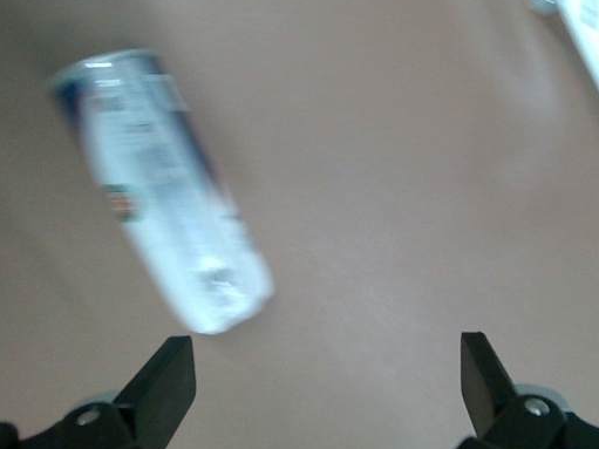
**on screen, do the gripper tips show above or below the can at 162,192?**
Below

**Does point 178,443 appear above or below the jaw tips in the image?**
Below

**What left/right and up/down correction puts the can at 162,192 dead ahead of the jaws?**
135 mm left, then 26 mm up

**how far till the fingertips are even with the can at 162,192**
Approximately 183 mm

